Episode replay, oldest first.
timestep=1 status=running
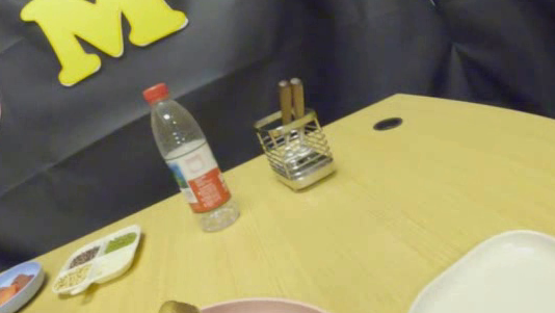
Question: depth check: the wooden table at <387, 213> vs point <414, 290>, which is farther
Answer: wooden table at <387, 213>

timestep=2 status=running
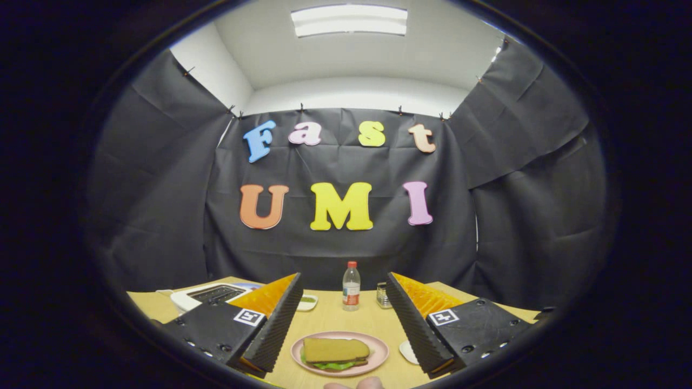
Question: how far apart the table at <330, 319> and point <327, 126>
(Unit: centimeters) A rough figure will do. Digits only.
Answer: 129

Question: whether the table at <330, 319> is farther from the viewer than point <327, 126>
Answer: no

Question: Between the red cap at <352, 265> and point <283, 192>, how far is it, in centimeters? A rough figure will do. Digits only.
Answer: 68

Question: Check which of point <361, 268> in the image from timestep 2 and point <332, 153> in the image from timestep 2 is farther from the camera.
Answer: point <332, 153> in the image from timestep 2

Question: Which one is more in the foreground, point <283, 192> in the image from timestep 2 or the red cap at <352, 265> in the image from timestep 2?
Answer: red cap at <352, 265> in the image from timestep 2

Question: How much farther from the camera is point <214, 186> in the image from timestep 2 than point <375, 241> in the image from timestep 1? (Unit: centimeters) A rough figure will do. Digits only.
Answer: 58

